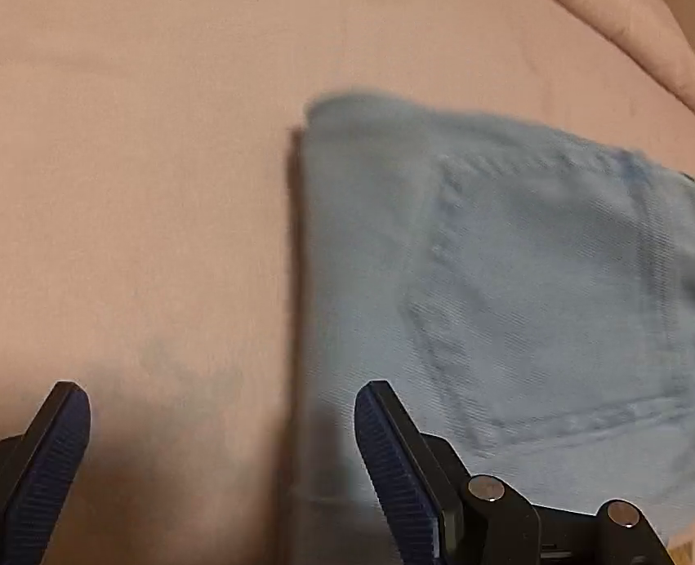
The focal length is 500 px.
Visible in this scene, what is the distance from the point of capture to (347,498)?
12.1 cm

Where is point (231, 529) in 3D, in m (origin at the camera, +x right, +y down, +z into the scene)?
(-0.031, 0.073, 0.133)

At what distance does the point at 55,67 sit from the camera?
0.572ft

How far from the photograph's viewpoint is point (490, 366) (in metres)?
0.142

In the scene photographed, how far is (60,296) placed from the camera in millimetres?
138

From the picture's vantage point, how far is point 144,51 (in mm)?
202

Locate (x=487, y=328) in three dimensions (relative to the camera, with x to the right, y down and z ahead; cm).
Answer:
(4.2, 1.4, 14.5)

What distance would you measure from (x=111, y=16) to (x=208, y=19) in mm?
53

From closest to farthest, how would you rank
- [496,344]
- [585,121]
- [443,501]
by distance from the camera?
[443,501], [496,344], [585,121]

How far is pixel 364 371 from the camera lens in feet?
0.445

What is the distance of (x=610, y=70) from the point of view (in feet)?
1.784

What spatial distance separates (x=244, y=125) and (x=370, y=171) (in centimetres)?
7.8

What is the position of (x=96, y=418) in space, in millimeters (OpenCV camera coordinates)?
(-71, 41, 129)

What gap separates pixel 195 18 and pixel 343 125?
0.420ft

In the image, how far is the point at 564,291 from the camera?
157 millimetres

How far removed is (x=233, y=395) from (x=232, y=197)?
0.253 ft

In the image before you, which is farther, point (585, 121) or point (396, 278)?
point (585, 121)

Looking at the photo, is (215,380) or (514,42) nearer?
(215,380)

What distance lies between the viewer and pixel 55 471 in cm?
7.9

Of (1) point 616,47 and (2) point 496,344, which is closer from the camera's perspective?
(2) point 496,344

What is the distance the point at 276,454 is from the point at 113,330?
0.064 m

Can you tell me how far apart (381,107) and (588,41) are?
0.565m

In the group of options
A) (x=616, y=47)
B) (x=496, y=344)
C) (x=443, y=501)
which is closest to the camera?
(x=443, y=501)
